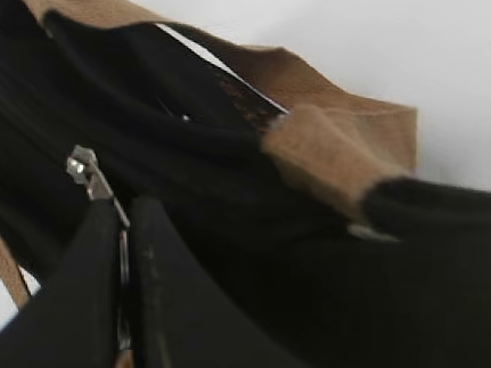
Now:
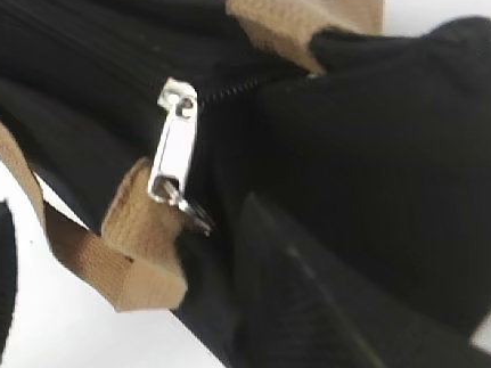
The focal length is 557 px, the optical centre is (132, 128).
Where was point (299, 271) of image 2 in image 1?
on the gripper
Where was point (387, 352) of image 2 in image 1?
on the gripper
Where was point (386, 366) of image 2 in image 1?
on the gripper
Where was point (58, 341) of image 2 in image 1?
out of view
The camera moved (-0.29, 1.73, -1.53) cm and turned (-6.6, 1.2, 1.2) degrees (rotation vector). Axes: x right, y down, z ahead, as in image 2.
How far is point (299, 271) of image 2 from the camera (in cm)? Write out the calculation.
Match in image 1: it moves with the camera, so can't triangulate
Depth by eye ≈ 8.8 cm
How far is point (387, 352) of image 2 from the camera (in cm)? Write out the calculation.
Match in image 1: it moves with the camera, so can't triangulate
Depth by eye ≈ 6.7 cm
